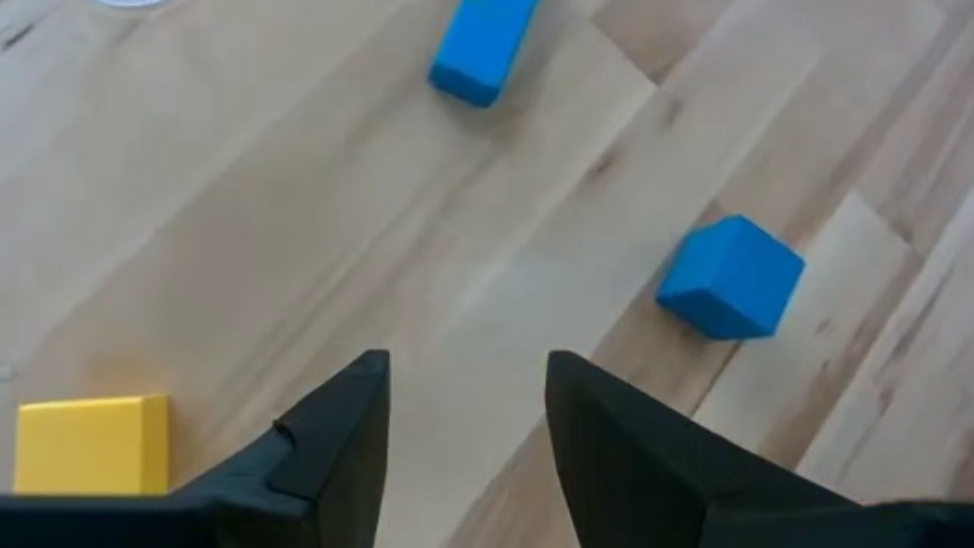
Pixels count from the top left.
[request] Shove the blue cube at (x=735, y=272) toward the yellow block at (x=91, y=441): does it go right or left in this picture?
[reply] left
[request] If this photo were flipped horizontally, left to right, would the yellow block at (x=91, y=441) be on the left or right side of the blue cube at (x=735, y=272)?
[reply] right
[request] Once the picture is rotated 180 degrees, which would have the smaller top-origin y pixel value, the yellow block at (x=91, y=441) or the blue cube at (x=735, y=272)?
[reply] the yellow block
